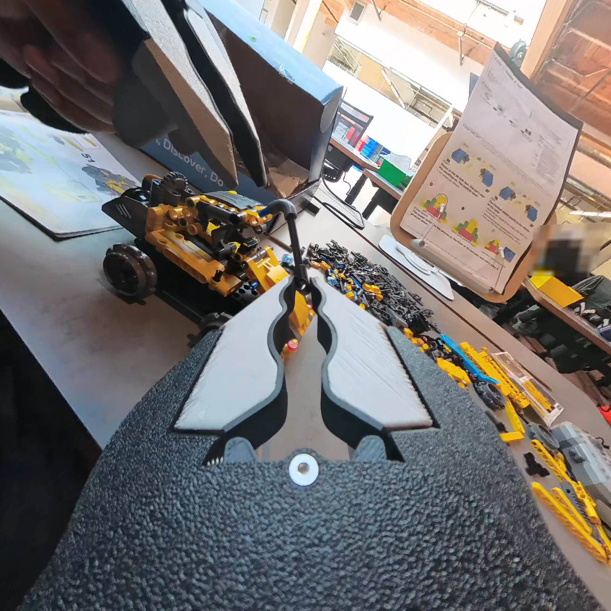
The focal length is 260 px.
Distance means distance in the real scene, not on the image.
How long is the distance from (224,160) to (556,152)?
2.555 ft

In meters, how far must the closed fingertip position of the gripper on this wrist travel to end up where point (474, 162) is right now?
0.562

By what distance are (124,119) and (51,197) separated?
138mm

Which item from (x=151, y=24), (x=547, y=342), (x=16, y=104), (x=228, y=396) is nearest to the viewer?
(x=228, y=396)

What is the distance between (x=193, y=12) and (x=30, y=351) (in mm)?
212

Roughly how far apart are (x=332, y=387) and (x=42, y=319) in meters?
0.180

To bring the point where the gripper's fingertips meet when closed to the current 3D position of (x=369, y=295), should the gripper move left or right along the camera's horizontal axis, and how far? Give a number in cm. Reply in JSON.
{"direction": "right", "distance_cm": 9.4}

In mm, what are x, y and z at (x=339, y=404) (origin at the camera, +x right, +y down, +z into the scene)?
(9, 27, 69)

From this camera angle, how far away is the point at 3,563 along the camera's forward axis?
0.137 meters

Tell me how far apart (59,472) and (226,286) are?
5.14 inches

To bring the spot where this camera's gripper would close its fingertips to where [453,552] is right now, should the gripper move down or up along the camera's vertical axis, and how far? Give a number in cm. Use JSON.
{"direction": "down", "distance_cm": 5.4}

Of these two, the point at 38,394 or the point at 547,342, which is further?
the point at 547,342

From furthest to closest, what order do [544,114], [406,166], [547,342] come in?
[547,342], [406,166], [544,114]

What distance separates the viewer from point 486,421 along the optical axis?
6.5 centimetres

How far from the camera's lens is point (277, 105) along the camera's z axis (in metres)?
0.336

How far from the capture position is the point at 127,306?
7.19 inches

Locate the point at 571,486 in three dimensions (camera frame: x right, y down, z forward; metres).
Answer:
(0.303, 0.206, 0.292)

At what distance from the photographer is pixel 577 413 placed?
1.622ft

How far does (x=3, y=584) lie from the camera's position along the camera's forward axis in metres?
0.137

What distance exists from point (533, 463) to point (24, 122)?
633mm

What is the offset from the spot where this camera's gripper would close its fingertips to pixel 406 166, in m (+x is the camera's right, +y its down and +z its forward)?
(0.769, -1.046, 1.803)

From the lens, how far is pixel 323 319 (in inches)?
4.04

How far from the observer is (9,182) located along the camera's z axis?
0.203 metres

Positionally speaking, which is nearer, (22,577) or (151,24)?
(151,24)

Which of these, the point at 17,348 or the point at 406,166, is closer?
the point at 17,348

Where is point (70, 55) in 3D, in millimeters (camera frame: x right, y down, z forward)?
(-119, -127, 130)

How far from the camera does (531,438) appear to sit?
1.105 feet
